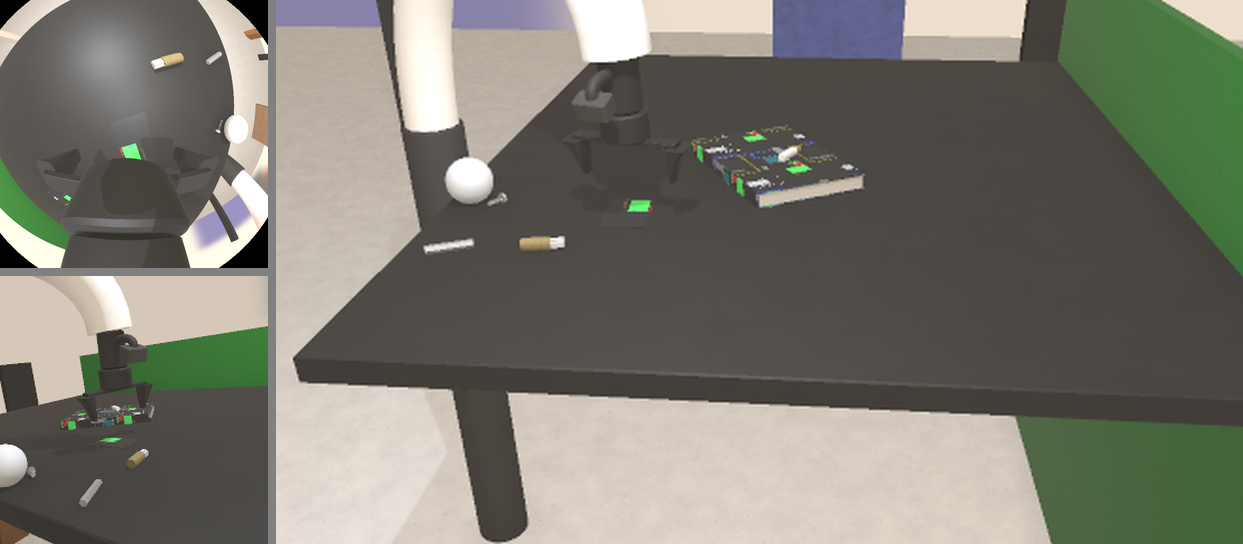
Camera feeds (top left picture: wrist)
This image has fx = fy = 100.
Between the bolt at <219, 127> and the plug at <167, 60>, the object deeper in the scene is the bolt.
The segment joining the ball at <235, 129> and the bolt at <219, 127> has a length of 37 millimetres.
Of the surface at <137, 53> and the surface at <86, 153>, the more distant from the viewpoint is the surface at <86, 153>.
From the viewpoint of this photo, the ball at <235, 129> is 115 millimetres away.
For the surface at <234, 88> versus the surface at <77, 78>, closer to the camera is the surface at <77, 78>.
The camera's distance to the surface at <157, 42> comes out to 102 millimetres.
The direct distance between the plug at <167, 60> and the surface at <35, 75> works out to 226 millimetres.
